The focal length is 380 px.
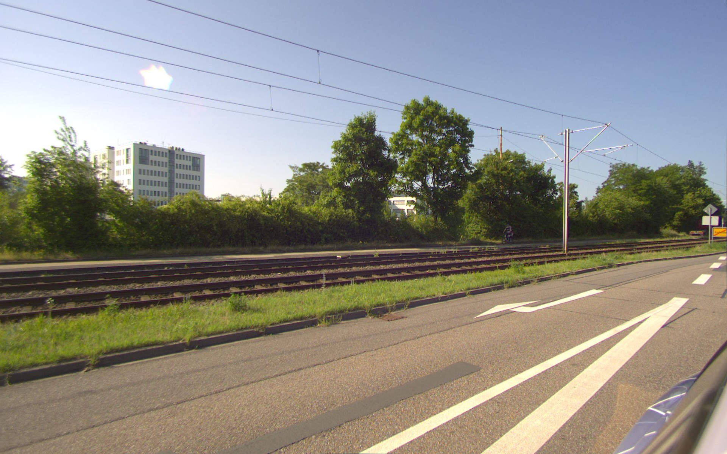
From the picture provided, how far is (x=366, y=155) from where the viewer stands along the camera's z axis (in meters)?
25.3

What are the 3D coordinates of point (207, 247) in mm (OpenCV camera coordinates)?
(-8015, 1300, 19925)

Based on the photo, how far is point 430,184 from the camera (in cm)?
3341

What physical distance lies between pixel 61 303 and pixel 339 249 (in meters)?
16.9

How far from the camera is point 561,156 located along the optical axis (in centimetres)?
2322

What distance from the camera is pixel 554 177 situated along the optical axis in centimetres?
3950

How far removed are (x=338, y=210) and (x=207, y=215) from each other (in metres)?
8.70

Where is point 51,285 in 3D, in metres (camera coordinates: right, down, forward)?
(-7.56, 1.48, 9.26)

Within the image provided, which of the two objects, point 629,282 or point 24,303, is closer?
point 24,303

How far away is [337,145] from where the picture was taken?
85.3 ft

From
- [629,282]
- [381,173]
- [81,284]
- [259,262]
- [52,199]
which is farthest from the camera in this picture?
[381,173]

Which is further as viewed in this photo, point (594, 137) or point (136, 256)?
point (594, 137)

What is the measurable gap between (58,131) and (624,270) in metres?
23.1

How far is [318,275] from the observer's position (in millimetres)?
11390

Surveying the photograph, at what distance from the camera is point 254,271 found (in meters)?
12.3

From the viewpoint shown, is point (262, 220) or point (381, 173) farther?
point (381, 173)

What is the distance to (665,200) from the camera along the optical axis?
64577mm

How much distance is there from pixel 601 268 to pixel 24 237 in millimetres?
23436

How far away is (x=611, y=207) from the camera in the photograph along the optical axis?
53.0m

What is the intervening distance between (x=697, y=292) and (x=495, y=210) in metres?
29.1

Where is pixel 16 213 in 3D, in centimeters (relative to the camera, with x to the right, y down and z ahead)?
(-1674, -42, 1841)

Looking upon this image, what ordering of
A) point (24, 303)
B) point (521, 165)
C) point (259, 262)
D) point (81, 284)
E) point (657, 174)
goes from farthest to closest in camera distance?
point (657, 174) > point (521, 165) > point (259, 262) > point (81, 284) > point (24, 303)

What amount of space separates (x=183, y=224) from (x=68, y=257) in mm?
4980
